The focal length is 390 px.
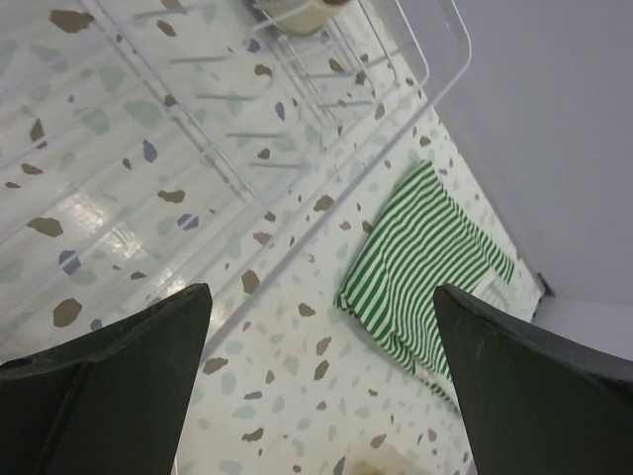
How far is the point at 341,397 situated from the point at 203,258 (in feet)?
0.64

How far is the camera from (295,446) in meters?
0.35

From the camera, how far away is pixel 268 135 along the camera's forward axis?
333 mm

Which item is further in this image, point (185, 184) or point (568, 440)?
point (185, 184)

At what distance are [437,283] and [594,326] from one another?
323 mm

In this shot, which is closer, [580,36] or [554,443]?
[554,443]

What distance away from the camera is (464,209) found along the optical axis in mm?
496

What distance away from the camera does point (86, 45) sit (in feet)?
0.83

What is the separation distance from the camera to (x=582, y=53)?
356 mm

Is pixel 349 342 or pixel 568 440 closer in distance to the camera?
pixel 568 440

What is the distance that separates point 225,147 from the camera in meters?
0.31

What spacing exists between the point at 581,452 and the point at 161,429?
98 millimetres

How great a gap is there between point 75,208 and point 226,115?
0.426 feet

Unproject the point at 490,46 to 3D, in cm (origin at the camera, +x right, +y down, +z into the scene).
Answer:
(17.2, -20.5, 40.0)

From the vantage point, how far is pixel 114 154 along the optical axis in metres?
0.27

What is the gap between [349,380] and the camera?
0.39m

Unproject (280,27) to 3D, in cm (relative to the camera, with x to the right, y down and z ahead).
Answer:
(-3.5, -17.2, 30.8)

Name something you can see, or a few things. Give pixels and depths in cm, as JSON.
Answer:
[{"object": "striped green cloth", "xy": [415, 268], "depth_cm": 42.9}, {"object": "speckled table", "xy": [298, 397], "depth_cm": 35.3}]
